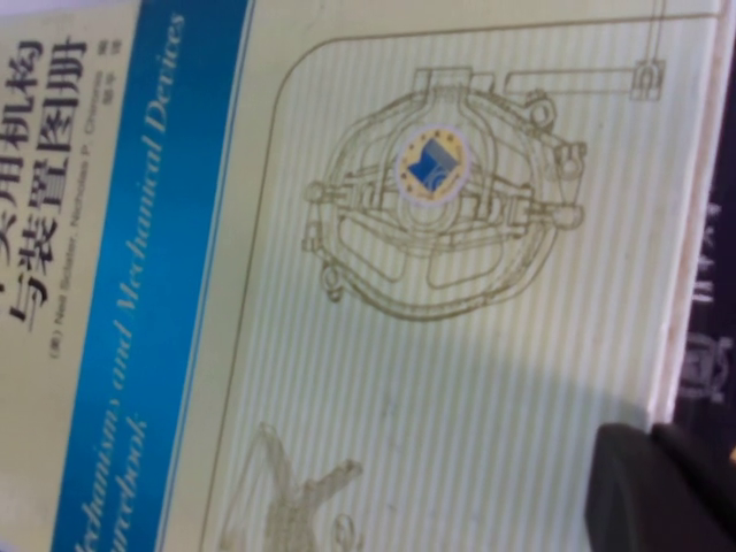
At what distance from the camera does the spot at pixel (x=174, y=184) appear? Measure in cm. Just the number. 17.5
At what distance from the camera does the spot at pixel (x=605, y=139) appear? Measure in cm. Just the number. 11.8
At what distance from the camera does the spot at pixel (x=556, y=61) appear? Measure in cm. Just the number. 12.3
